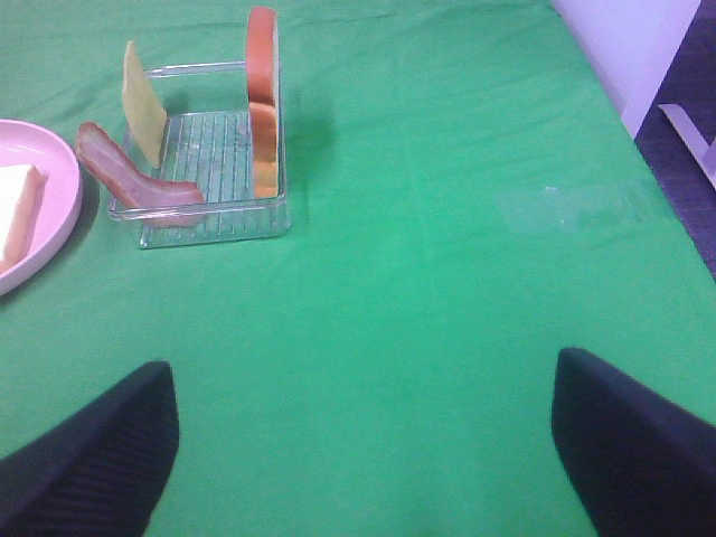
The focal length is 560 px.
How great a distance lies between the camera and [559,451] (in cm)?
11.8

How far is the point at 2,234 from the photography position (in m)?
0.432

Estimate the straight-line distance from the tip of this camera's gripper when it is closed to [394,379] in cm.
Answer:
26.2

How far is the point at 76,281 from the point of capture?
16.93 inches

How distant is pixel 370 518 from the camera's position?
321 millimetres

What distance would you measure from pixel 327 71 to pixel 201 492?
43.7cm

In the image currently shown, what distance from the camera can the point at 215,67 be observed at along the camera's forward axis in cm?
53.8

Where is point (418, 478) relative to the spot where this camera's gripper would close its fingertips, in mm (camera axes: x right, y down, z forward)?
(36, 105, 214)

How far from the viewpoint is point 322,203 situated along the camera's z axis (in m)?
0.481

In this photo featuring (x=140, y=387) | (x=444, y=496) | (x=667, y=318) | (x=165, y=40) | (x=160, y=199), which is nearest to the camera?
(x=140, y=387)

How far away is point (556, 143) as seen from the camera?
1.725 feet

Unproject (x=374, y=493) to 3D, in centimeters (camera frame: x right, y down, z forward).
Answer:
(0.9, 14.3, 32.9)

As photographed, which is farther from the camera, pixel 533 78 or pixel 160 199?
pixel 533 78

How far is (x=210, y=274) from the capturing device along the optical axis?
17.05 inches

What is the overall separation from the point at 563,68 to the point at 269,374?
1.486 ft

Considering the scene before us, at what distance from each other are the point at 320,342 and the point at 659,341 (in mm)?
235

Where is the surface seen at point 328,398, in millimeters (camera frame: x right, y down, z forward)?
(-19, 99, 367)

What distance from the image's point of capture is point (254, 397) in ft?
1.208

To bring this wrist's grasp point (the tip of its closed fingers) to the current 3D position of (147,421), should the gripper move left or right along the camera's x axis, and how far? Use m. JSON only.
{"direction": "left", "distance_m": 0.039}

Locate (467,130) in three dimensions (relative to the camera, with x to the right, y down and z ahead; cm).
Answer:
(10.5, -11.4, 54.0)

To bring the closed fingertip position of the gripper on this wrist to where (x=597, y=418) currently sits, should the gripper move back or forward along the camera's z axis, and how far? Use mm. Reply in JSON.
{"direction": "back", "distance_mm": 19}

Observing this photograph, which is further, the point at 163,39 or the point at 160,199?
the point at 163,39

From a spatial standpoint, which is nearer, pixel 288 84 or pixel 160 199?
pixel 160 199

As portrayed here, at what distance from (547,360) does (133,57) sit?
42.5cm

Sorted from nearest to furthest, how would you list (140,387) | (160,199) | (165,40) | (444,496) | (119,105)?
(140,387)
(444,496)
(160,199)
(119,105)
(165,40)

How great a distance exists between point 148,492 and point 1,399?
1.095 ft

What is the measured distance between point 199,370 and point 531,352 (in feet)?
0.746
